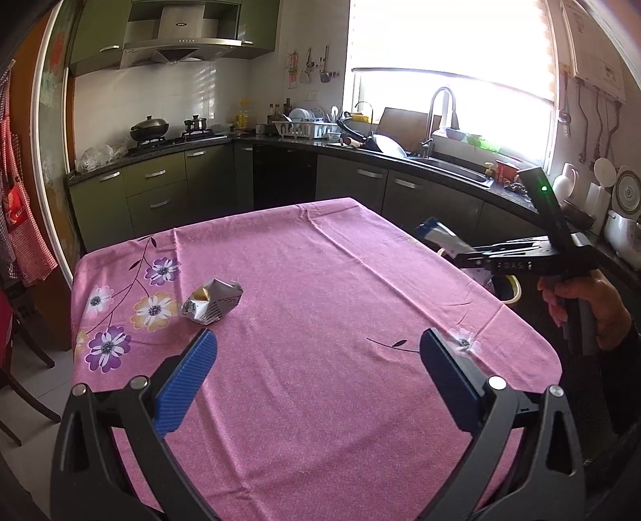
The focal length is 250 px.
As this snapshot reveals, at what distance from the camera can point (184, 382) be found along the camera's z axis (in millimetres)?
77

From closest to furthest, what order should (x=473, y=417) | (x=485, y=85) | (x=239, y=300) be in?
(x=473, y=417) → (x=239, y=300) → (x=485, y=85)

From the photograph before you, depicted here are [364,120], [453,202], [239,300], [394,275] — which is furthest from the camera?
[364,120]

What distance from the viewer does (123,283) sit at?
297 mm

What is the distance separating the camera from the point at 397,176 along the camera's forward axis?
0.917 m

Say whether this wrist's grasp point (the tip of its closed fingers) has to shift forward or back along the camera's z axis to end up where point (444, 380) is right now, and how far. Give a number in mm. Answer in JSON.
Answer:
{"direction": "back", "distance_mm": 49}

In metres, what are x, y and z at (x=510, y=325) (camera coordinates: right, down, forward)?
(0.288, 0.092, 0.276)

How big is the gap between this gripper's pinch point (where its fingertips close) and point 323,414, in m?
0.111

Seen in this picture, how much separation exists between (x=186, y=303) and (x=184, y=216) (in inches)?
65.59

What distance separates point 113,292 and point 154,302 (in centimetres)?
9.0

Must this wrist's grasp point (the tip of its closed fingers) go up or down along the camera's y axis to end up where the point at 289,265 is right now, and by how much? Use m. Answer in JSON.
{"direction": "up", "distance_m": 0.032}

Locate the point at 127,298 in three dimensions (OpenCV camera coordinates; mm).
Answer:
(-275, 51, 276)

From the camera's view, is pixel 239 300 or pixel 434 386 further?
pixel 239 300

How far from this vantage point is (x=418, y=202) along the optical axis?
0.897m

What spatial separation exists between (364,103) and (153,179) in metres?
1.555

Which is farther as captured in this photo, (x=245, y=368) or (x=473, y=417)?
(x=245, y=368)

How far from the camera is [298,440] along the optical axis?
163mm

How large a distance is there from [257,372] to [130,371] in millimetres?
146

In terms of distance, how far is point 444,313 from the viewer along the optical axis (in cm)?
30.0

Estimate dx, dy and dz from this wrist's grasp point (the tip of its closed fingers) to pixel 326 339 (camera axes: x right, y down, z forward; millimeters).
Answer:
(10, 48, 129)

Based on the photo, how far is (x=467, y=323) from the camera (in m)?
0.282

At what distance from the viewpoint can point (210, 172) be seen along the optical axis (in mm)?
1632

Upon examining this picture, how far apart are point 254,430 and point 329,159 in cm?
115.5

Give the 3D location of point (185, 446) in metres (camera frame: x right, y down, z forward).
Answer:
(-0.110, 0.152, 0.140)

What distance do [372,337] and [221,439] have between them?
0.190m

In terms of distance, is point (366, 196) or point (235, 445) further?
point (366, 196)
